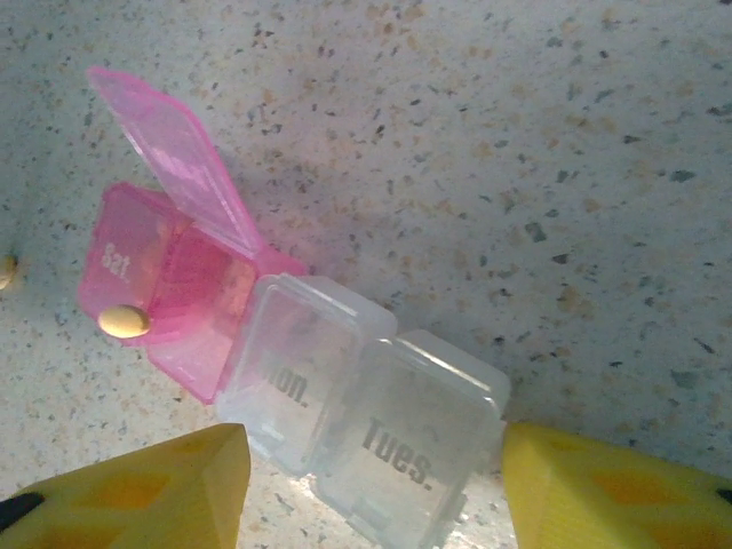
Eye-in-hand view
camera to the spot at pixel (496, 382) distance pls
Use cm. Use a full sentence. The spot at pixel (496, 382) is at a depth of 8.7 cm.
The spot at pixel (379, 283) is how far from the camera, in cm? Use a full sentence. The camera is separated from the spot at pixel (379, 283) by 11.2 cm.
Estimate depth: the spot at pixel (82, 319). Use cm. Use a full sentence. The spot at pixel (82, 319) has a depth from the camera of 16.0 cm.
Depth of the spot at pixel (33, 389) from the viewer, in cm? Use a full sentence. The range from the camera to the spot at pixel (33, 389) is 17.4 cm.
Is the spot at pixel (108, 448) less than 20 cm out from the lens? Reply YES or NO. YES
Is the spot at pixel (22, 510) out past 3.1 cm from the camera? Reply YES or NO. YES
